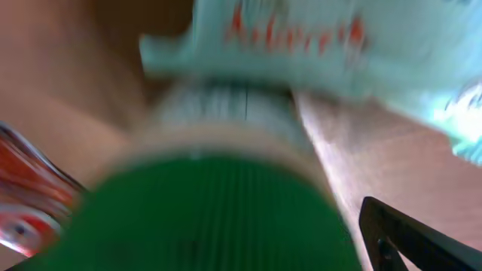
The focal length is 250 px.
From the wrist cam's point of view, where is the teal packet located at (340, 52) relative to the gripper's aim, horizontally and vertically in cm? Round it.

3 centimetres right, 6 centimetres up

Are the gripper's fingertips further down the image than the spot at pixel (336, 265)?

no

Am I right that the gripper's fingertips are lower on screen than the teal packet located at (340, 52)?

yes

